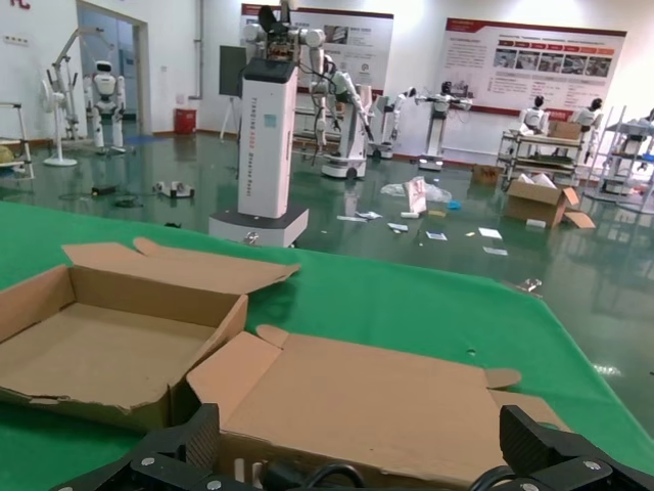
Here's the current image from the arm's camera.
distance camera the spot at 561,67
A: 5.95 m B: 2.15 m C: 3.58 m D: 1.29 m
A

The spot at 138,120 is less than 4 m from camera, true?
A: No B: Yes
A

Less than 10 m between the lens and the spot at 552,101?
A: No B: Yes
B

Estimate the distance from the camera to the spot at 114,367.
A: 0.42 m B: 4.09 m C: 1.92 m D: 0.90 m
A

